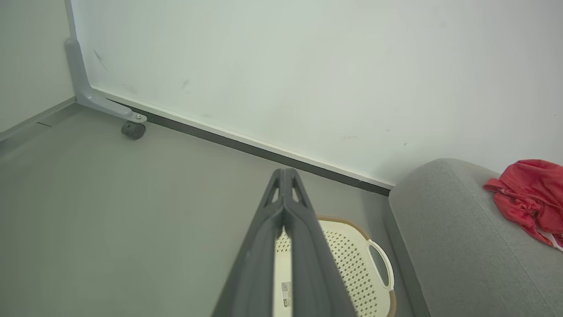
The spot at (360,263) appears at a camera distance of 54 cm.
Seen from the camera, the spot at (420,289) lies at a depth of 53 cm.
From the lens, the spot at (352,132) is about 72 cm away.
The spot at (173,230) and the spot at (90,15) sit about 62 cm from each other.
